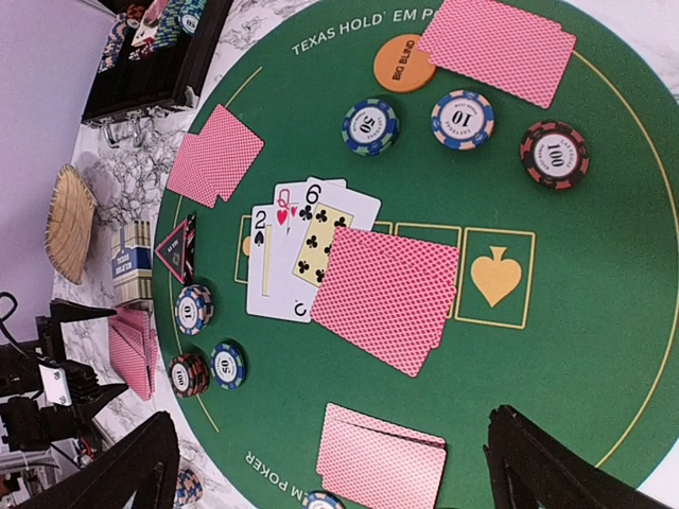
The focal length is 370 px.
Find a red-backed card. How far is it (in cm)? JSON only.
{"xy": [229, 147], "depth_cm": 31.8}
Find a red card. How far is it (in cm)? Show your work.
Position in the image: (383, 304)
Endpoints: (353, 342), (401, 262)
Apparent size = sqrt((401 - 353)^2 + (342 - 262)^2) = 93 px
Physical size ≈ 6.3 cm
Distance = focal length * physical size / apparent size = 370 * 6.3 / 93 = 25.1 cm
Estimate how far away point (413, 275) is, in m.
0.225
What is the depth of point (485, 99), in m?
0.198
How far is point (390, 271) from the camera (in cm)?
23.2
